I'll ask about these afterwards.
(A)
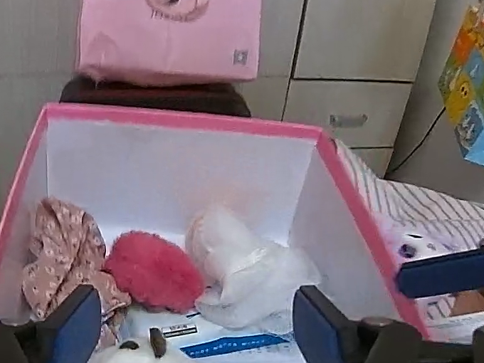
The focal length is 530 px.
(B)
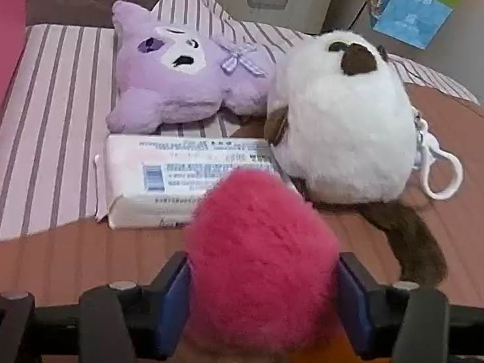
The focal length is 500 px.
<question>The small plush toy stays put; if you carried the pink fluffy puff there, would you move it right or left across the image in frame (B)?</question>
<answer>left</answer>
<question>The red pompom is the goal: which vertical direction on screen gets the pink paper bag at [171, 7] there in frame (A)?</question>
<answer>down</answer>
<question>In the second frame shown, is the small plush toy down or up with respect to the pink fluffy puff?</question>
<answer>up</answer>
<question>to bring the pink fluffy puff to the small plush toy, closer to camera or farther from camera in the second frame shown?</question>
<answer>farther</answer>
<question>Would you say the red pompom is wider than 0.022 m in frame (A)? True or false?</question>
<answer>True</answer>
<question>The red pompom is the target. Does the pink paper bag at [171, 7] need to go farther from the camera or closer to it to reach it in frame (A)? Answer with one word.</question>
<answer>closer</answer>
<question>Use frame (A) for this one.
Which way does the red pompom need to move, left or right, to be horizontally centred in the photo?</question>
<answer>right</answer>
